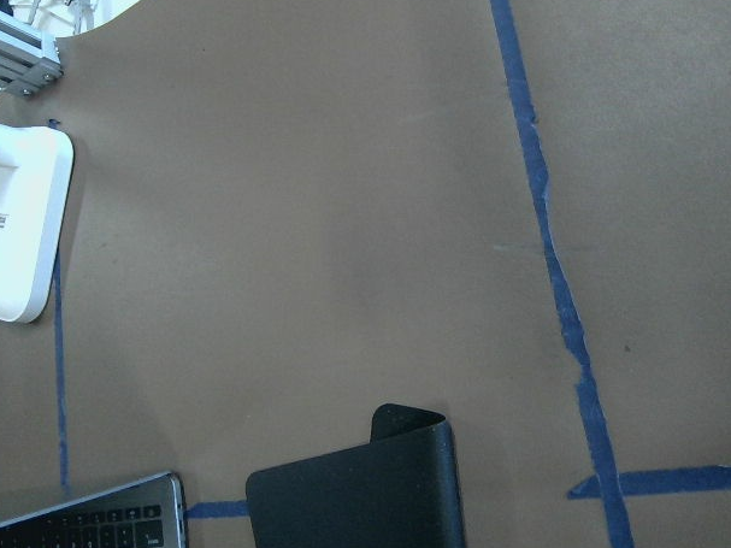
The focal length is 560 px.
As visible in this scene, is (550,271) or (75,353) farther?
(75,353)

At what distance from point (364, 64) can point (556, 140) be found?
13.2 centimetres

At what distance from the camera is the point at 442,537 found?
0.266 metres

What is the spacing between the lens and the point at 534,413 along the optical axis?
10.56 inches

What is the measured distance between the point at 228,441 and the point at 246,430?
17mm

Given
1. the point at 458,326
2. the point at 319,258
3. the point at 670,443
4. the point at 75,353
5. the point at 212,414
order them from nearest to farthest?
the point at 670,443 → the point at 458,326 → the point at 319,258 → the point at 212,414 → the point at 75,353

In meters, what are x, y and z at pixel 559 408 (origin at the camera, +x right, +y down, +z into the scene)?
(0.092, 0.064, 0.263)

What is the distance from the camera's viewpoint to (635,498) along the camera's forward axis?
0.798ft

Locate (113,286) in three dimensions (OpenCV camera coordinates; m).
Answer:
(-0.196, 0.009, 0.435)

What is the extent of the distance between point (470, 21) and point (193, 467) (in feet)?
1.073

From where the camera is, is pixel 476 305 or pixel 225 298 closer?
pixel 476 305

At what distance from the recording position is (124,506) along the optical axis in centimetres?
38.5

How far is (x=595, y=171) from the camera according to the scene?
0.268m

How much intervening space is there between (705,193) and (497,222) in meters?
0.093

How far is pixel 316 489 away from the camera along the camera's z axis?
0.317 meters

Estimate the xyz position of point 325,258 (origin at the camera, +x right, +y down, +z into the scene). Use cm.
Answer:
(-2.4, -1.0, 33.9)

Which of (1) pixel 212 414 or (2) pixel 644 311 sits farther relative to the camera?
(1) pixel 212 414

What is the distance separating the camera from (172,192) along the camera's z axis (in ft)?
1.359

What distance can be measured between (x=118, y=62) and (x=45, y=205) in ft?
0.441

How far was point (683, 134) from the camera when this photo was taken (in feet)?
0.822

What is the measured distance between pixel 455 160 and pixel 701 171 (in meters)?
0.117

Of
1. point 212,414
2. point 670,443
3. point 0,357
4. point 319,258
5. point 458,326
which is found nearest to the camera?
point 670,443

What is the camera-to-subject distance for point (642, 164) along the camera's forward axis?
25.8cm
